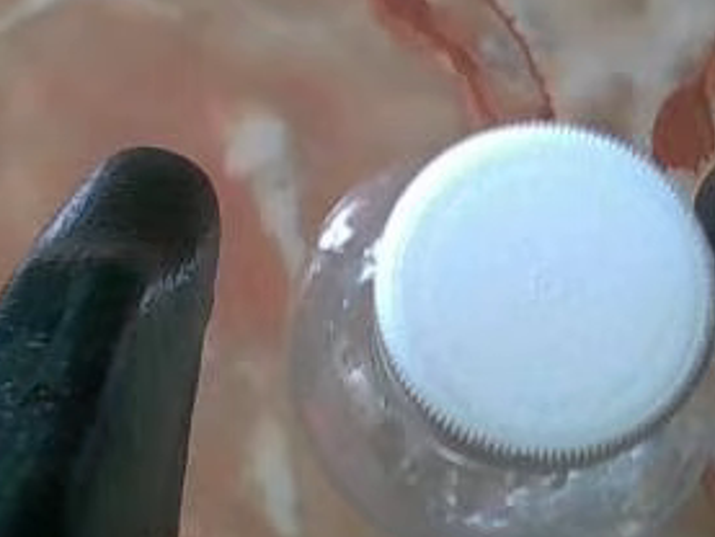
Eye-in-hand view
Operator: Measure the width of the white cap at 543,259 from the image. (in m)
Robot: Approximately 0.026 m.
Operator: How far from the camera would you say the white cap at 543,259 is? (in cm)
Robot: Looks like 8.3 cm.
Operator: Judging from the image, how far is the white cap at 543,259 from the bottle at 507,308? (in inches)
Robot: About 0.2 in, straight-line.
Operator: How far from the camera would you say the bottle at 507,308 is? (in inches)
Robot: Depth: 3.2 in.
